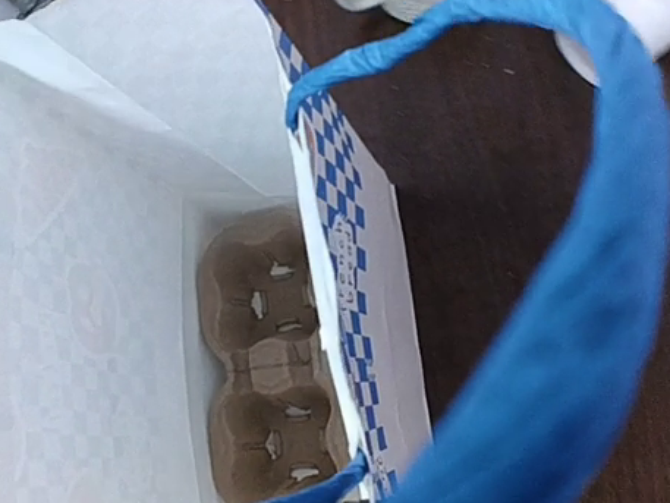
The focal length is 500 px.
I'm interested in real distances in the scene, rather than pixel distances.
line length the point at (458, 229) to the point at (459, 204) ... 2 cm.
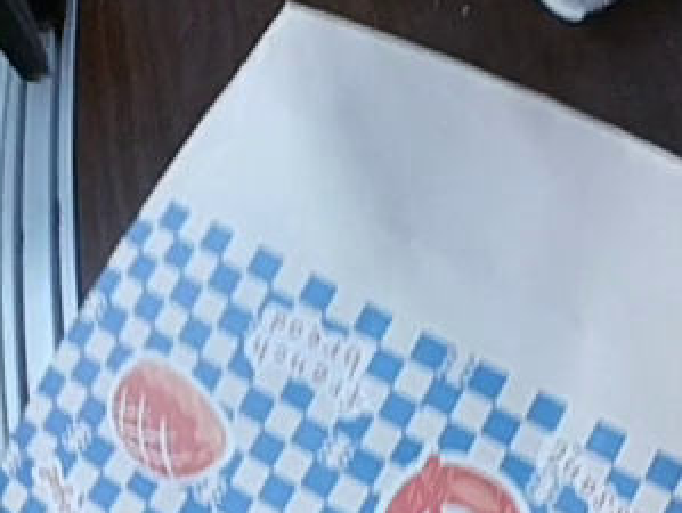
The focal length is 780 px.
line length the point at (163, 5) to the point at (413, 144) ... 36 cm.
